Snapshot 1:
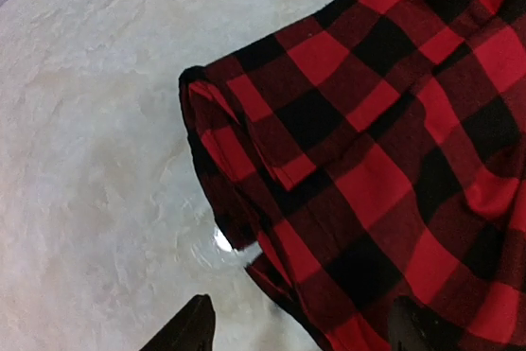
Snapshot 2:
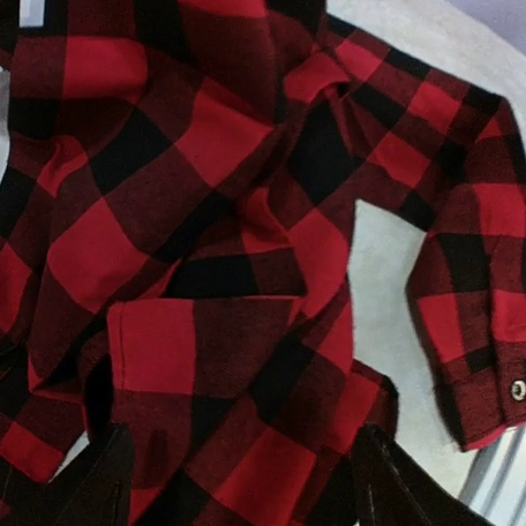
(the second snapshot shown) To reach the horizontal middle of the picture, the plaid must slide right.
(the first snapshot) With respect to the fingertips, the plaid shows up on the right side of the frame.
